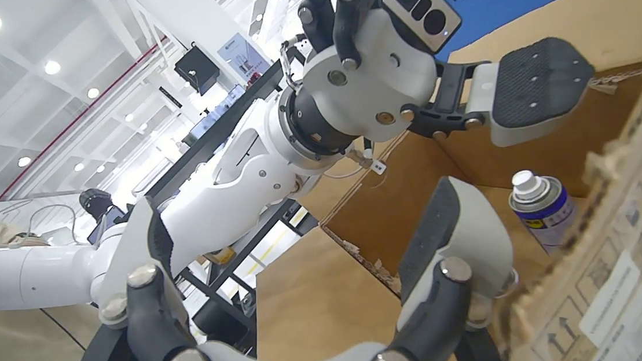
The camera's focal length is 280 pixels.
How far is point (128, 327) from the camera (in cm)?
6.8
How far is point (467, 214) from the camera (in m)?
0.08
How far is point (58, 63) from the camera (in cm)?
399.2
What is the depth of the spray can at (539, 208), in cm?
23.4
